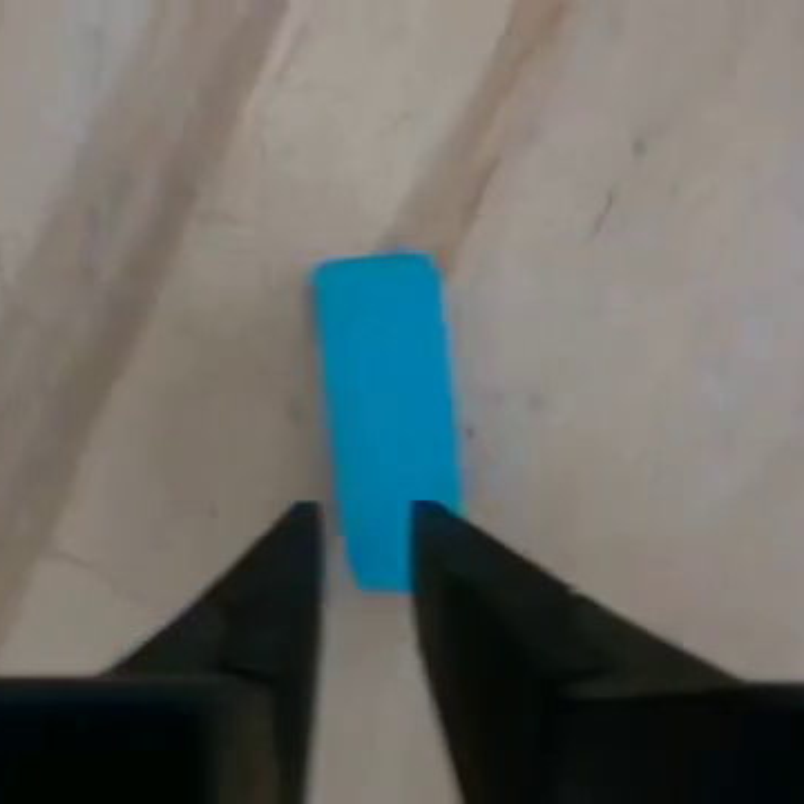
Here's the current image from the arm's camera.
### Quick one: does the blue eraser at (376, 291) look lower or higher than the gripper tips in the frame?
The blue eraser at (376, 291) is higher in the frame.

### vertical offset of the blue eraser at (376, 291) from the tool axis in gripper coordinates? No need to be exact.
In gripper coordinates, the vertical correction needed to align with the blue eraser at (376, 291) is 3 centimeters up.

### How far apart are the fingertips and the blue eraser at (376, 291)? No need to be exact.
The Euclidean distance from the gripper fingertips to the blue eraser at (376, 291) is 4 centimeters.

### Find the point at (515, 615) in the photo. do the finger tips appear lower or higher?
The finger tips are higher in the photo.

